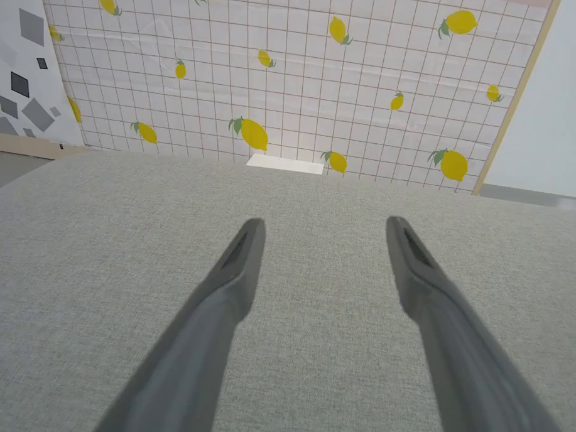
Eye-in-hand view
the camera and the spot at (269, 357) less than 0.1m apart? no
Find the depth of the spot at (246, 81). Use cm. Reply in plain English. The distance between the lens and the spot at (246, 81) is 77.7cm.
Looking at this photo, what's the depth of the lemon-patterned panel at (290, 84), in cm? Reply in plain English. From the viewpoint of this photo, the lemon-patterned panel at (290, 84) is 76.0cm away.
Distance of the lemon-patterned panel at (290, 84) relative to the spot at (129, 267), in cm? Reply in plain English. Measured point to point, the spot at (129, 267) and the lemon-patterned panel at (290, 84) are 64.1cm apart.
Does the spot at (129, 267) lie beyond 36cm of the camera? no
